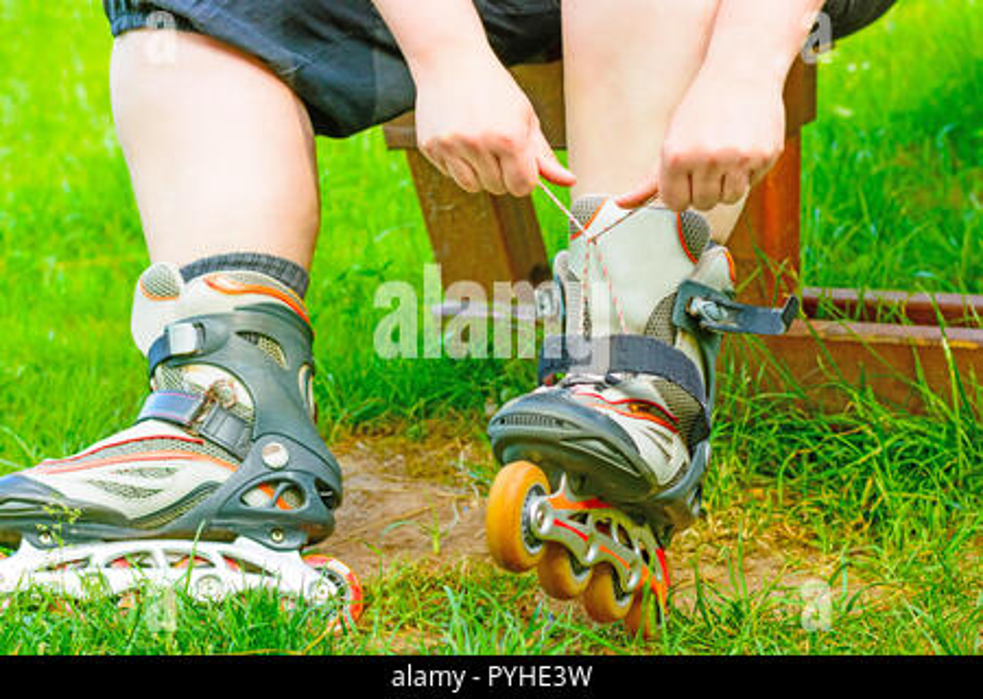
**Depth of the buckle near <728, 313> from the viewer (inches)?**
56.5 in

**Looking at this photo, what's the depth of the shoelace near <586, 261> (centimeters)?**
142.5 cm

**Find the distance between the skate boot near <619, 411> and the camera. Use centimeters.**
136.6 cm

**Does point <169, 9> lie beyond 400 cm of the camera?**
no

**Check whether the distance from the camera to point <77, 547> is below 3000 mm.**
yes

